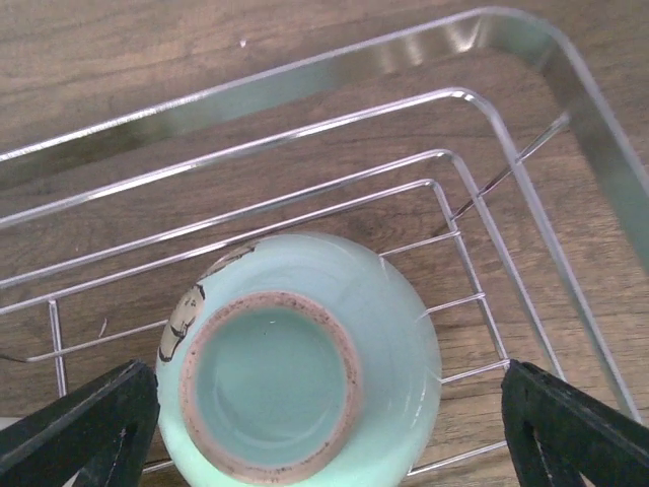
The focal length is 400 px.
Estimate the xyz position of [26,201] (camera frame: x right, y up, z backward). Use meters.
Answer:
(-0.176, 0.025, -0.233)

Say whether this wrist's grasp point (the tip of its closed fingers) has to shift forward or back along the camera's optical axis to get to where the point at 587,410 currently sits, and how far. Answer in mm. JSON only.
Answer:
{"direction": "back", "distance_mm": 26}

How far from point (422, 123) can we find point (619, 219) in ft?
0.461

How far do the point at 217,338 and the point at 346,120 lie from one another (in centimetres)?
15.1

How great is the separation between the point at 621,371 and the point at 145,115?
22.8 centimetres

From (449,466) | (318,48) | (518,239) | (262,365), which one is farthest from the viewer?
(318,48)

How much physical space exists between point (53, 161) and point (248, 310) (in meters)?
0.072

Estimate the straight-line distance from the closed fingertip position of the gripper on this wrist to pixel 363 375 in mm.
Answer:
22

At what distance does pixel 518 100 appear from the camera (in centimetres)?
22.6

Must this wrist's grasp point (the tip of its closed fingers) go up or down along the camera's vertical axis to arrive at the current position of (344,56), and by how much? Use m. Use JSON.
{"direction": "up", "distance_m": 0.086}

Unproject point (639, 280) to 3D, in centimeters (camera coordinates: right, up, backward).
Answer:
(15.9, -1.9, -19.6)

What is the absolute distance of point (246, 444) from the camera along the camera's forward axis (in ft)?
0.362

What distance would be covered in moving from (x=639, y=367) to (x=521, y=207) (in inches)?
3.67

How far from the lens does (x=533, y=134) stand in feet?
0.722

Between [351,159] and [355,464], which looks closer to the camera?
[355,464]

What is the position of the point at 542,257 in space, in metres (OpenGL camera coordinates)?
(0.113, -0.007, -0.203)

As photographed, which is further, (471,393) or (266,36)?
(266,36)

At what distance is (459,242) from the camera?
0.662 feet

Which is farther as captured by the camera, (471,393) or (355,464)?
(471,393)

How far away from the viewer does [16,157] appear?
109mm

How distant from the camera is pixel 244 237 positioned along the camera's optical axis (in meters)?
0.217

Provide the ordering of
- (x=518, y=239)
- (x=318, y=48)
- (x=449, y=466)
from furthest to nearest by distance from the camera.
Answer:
(x=318, y=48), (x=518, y=239), (x=449, y=466)

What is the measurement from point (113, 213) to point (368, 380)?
0.599ft

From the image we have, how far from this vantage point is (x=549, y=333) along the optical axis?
193 millimetres

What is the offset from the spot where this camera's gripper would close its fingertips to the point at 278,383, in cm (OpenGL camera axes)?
(-1.5, -0.6, -2.0)

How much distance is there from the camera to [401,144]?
225mm

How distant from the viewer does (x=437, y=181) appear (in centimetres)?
21.7
